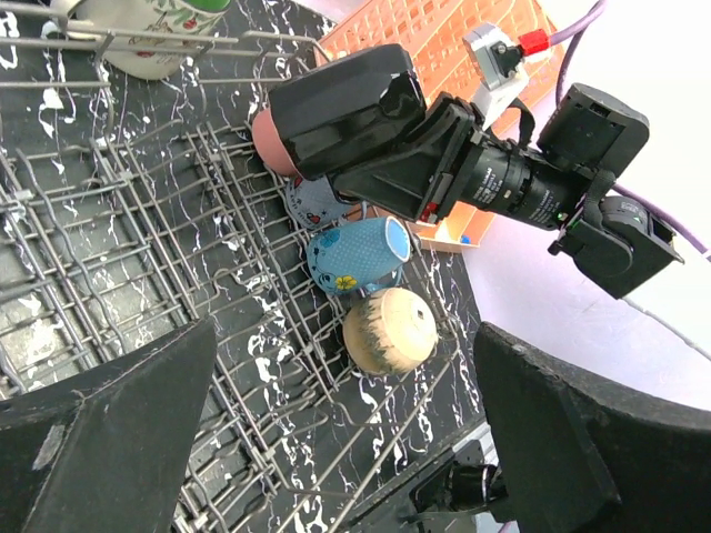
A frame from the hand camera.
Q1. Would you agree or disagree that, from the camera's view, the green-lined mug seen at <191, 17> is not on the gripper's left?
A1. disagree

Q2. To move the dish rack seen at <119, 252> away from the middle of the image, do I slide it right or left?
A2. left

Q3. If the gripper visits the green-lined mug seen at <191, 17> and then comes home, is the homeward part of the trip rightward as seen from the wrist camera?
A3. yes

